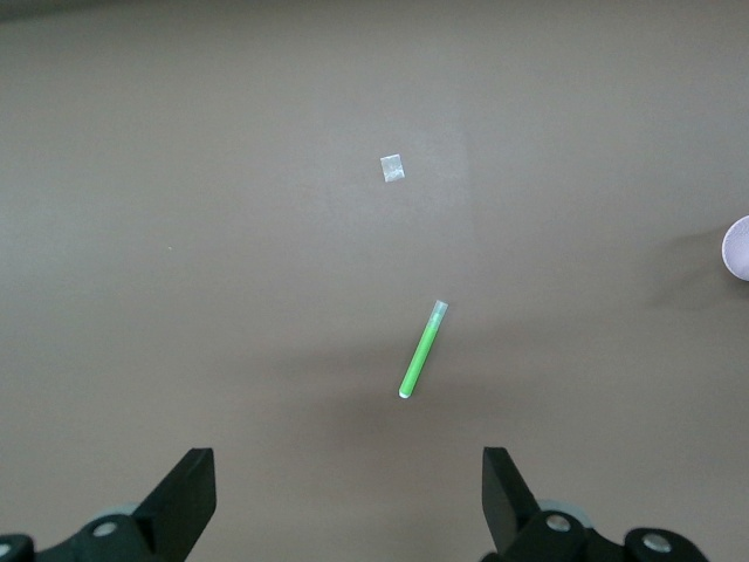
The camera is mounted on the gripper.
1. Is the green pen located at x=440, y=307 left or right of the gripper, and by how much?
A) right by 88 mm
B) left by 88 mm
A
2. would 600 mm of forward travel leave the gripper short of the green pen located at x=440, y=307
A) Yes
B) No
B
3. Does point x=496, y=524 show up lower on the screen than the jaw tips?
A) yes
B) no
A
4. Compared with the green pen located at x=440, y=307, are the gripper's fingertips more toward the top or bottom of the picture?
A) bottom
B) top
A
